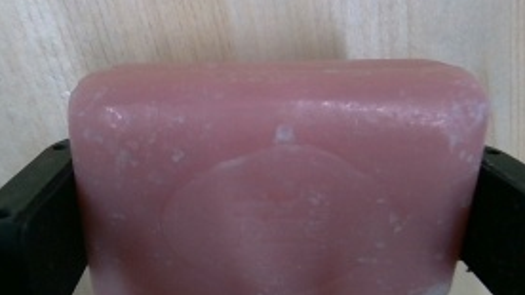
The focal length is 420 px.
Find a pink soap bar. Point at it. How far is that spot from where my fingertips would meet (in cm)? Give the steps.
Where the fingertips would meet: at (264, 155), depth ≈ 11.2 cm
Pink soap bar: at (274, 176), depth ≈ 7.4 cm
Ahead = object depth - fingertip depth = 7.4 - 11.2 = -3.8 cm
Right of the fingertips ≈ -0.1 cm
Down from the fingertips ≈ 0.1 cm
Total distance = √(ahead² + right² + down²) = √((-3.8)² + (-0.1)² + 0.1²) = 3.8 cm
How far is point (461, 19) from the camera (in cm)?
11.4
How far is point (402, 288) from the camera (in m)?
0.083
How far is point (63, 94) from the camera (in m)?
0.114
